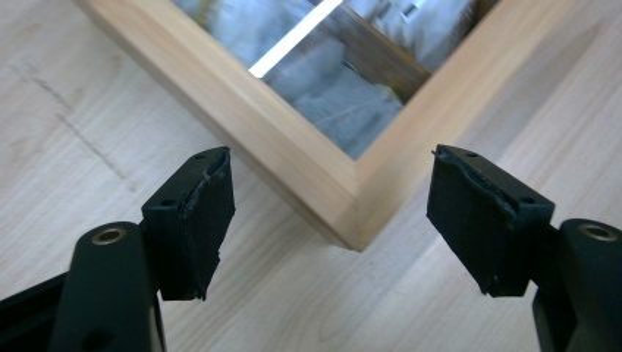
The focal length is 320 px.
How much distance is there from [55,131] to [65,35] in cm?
6.9

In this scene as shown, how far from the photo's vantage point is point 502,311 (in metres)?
0.194

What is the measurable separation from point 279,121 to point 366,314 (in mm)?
130

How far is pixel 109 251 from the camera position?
0.211ft

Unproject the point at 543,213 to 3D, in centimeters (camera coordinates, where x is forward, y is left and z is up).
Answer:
(6.9, -5.1, -0.8)

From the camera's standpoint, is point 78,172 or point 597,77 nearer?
point 78,172

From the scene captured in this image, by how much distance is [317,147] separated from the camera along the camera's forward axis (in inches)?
5.10

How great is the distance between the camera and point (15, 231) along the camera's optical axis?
0.191m

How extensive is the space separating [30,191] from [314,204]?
0.189m

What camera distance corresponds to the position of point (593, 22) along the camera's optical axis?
23.4 cm

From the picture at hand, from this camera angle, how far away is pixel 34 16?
0.219m

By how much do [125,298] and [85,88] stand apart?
0.211 metres

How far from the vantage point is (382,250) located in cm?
19.8

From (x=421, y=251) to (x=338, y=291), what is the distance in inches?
2.28

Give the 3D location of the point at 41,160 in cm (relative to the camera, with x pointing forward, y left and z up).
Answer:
(20.0, 17.0, 0.9)

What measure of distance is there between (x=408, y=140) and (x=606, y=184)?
17.7 cm

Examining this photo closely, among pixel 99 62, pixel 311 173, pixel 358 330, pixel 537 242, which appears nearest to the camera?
pixel 537 242

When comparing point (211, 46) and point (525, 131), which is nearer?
point (211, 46)

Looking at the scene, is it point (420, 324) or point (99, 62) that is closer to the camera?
point (420, 324)

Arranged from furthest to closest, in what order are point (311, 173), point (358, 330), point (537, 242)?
point (358, 330)
point (311, 173)
point (537, 242)

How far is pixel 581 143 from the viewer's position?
216 millimetres

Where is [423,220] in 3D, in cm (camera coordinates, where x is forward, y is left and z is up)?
(20.3, -7.3, -2.9)

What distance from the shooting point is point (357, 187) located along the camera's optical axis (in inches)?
5.08
